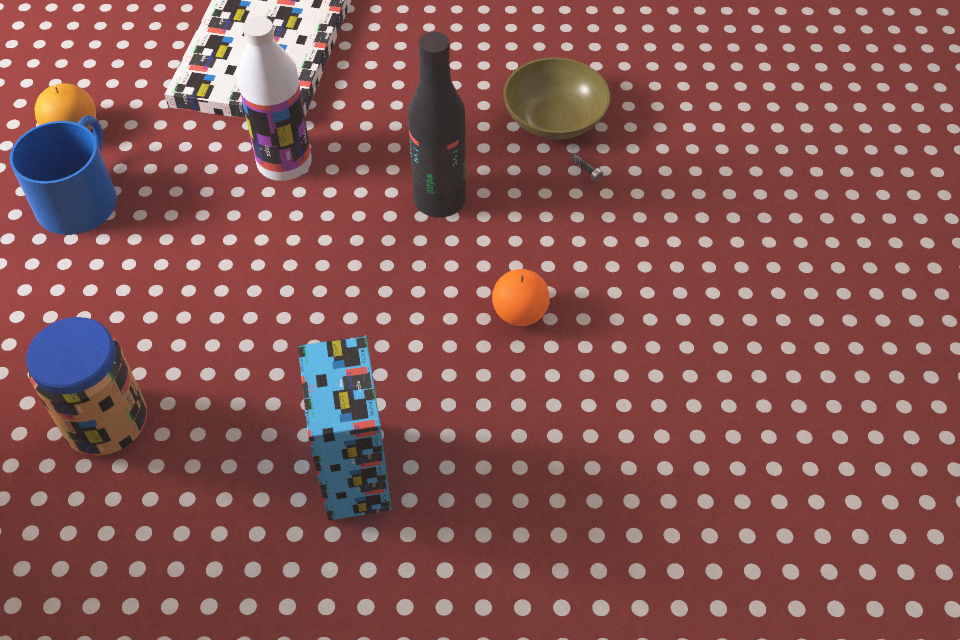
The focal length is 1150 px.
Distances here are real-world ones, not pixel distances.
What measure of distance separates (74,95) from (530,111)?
1.750ft

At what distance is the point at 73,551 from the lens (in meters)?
1.062

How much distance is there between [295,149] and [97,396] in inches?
15.43

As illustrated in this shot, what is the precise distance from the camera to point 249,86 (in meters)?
1.213

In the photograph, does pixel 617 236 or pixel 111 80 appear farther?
pixel 111 80

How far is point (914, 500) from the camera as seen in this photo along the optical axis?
43.14 inches

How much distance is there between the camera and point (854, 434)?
1137mm

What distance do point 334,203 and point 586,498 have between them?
1.499 feet

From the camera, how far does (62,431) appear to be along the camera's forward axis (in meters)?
1.092

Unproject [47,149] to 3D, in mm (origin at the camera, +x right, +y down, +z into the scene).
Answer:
(-485, -191, 1283)

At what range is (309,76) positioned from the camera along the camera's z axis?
1393 millimetres

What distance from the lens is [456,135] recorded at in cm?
120.0

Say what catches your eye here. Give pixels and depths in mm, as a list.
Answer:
- bolt (588, 168): 1325 mm
- bowl (556, 97): 1401 mm

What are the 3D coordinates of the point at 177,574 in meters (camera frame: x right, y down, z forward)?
(-0.277, 0.233, 1.050)

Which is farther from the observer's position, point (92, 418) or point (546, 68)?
point (546, 68)

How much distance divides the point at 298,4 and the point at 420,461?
0.670 metres

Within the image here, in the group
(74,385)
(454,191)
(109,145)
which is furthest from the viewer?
(109,145)

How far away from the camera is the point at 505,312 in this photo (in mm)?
1179
